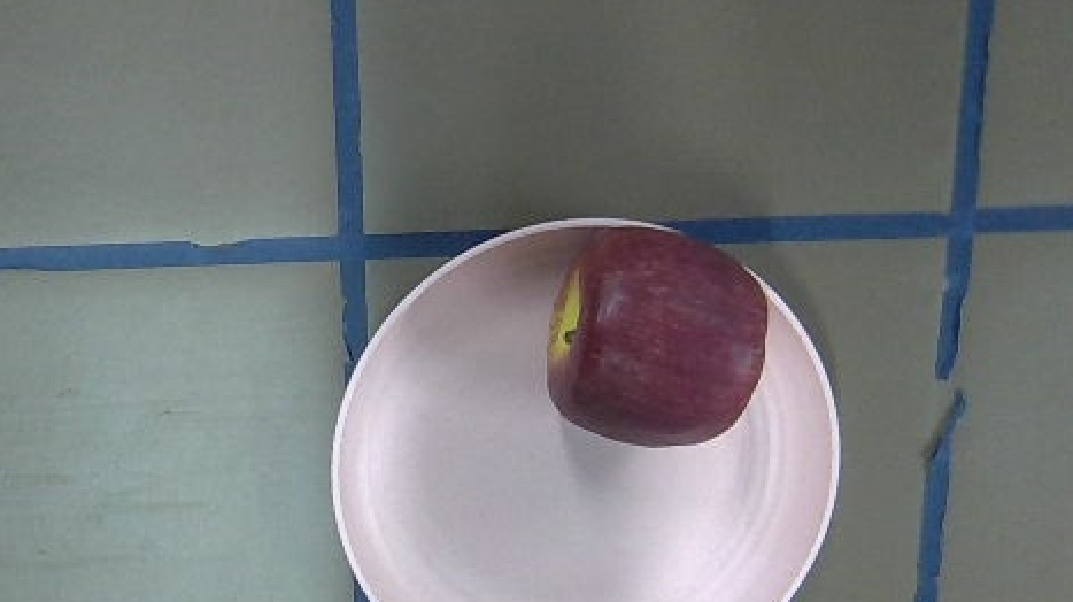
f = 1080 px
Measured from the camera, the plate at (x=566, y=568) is 45 cm away.
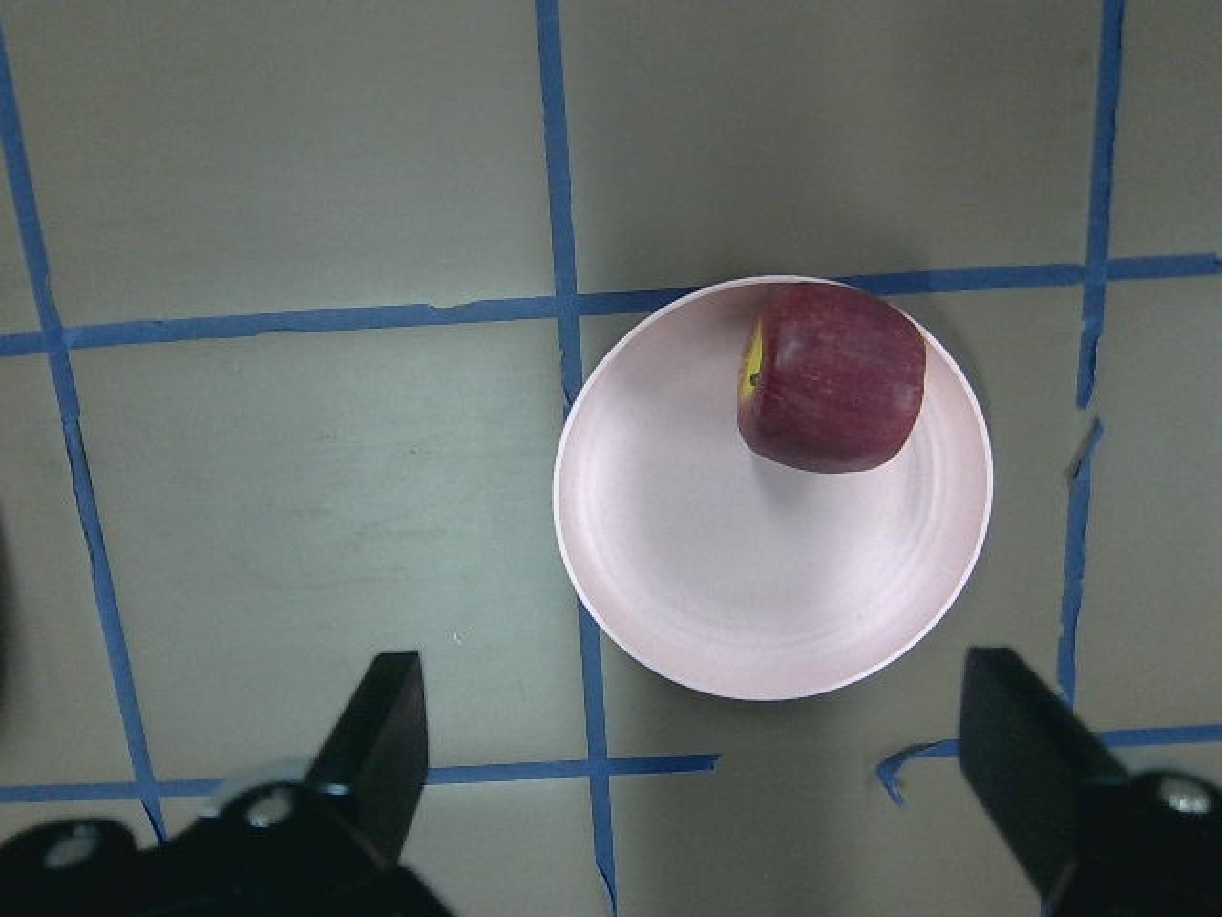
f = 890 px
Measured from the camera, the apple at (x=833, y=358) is 34 cm away.
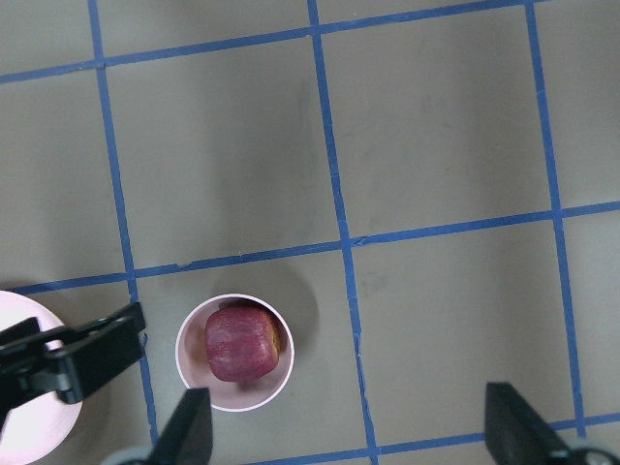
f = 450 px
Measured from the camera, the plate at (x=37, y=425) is 51 cm away.
